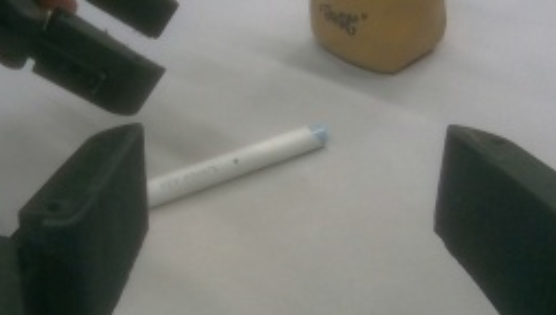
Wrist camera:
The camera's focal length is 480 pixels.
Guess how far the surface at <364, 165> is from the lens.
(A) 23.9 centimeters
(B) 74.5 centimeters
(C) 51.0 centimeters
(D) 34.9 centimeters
(A) 23.9 centimeters
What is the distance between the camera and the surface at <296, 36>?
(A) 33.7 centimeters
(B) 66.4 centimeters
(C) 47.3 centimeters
(A) 33.7 centimeters
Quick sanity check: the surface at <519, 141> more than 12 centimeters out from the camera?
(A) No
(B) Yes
(B) Yes
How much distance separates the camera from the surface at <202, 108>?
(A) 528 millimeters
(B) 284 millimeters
(B) 284 millimeters
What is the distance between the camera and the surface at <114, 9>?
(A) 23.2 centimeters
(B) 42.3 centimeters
(A) 23.2 centimeters
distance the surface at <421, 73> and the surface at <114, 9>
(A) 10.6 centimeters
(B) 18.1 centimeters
(B) 18.1 centimeters
